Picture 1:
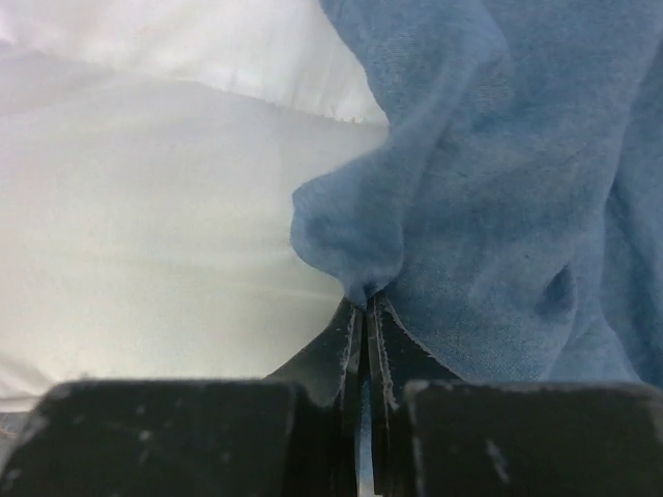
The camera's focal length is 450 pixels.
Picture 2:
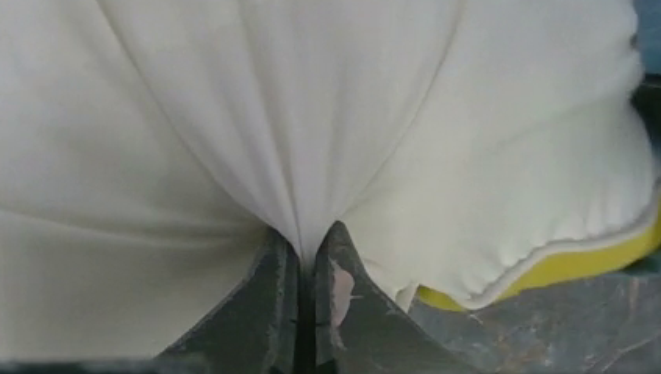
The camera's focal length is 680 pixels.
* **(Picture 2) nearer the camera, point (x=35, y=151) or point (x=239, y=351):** point (x=239, y=351)
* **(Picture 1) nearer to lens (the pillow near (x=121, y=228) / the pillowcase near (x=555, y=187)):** the pillowcase
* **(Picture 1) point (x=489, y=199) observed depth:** 16.5 centimetres
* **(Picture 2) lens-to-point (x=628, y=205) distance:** 22.5 centimetres
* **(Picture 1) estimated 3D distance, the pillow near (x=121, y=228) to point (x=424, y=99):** 15.4 centimetres
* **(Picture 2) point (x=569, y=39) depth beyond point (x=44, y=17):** 4.5 centimetres
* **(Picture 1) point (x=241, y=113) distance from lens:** 22.2 centimetres
